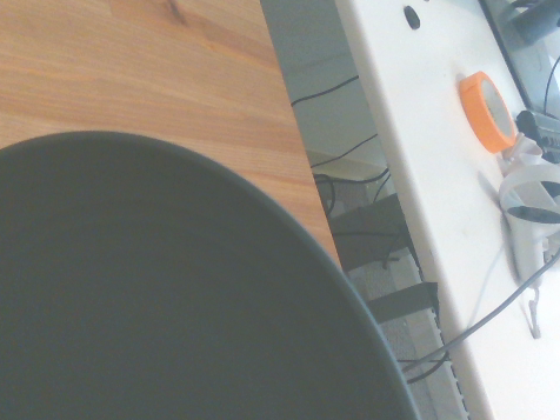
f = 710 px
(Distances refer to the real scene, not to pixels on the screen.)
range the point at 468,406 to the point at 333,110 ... 112 cm
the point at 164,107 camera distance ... 45 cm
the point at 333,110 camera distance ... 167 cm
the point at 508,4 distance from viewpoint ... 132 cm
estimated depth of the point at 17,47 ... 37 cm
